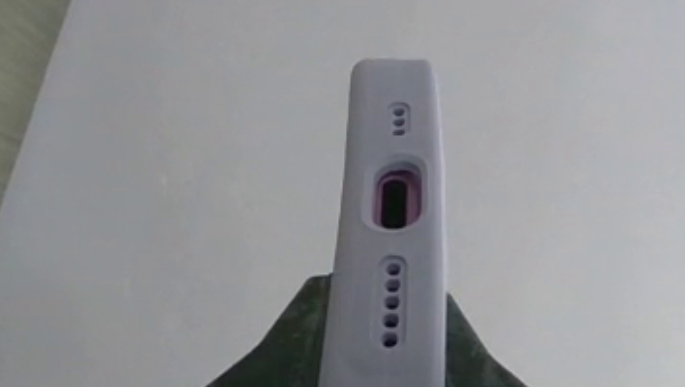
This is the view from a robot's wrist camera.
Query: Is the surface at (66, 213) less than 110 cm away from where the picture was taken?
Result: yep
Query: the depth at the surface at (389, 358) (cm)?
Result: About 8.6 cm from the camera.
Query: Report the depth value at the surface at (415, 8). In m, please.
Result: That's 0.855 m.
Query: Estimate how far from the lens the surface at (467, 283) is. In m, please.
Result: Maybe 0.844 m.
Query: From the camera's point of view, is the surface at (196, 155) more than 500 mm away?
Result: yep
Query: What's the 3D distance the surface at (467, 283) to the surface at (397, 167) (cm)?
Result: Straight line: 75.0 cm.
